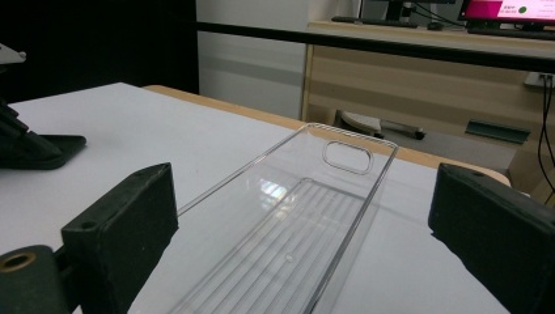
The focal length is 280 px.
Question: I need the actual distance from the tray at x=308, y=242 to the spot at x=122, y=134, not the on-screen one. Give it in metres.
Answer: 0.34

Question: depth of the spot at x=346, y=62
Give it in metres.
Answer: 1.43

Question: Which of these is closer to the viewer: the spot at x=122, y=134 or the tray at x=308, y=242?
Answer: tray at x=308, y=242

